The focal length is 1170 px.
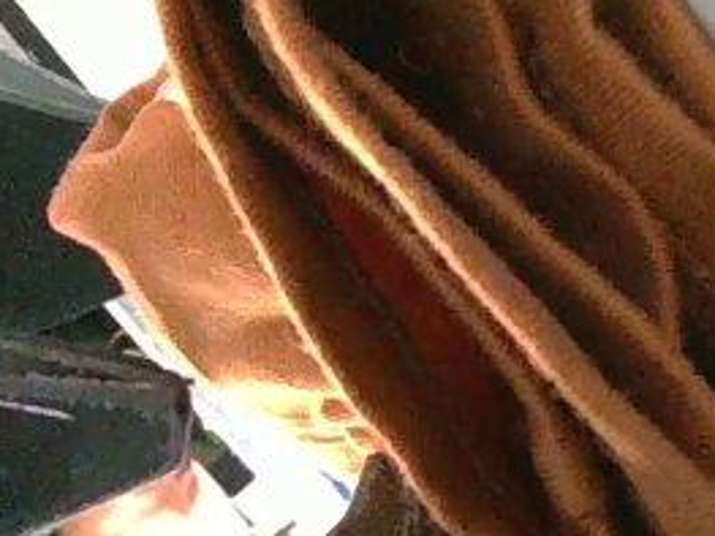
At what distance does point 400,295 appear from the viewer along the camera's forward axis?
3.33 inches

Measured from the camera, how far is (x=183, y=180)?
4.49 inches

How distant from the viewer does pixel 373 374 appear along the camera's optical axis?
0.267 feet

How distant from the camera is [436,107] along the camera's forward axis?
8.2 centimetres

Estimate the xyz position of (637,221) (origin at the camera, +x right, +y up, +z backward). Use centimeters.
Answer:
(1.9, 0.3, -7.6)

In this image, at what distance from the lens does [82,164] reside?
129mm

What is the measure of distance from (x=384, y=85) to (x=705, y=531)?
0.037 m

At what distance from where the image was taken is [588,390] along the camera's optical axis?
0.072 meters

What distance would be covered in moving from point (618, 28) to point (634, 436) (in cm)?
2.6

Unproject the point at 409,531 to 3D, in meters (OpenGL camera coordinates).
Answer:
(0.005, -0.023, -0.102)

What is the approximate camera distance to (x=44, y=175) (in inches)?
7.45

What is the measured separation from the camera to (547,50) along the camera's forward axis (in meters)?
0.077

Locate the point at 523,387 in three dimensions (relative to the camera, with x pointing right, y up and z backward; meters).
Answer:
(0.011, -0.008, -0.078)

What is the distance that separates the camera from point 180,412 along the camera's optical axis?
0.456 ft
